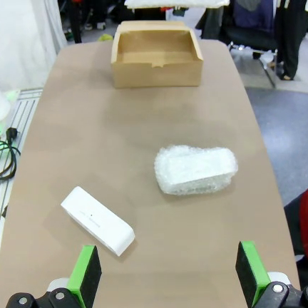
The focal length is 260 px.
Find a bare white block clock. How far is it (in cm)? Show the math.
Location: (98, 220)
Edges: (68, 194), (128, 245)
Size in pixels = √((128 − 68)² + (245 − 194)²) = 79 px
True size ≈ 13.9 cm
Distance = focal length × true size ÷ size in pixels = 260 × 13.9 ÷ 79 = 45.7 cm
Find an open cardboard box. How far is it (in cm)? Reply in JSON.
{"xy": [156, 54], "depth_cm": 78.5}
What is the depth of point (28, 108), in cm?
84.2
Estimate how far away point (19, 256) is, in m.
0.444
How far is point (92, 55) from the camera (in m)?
0.789
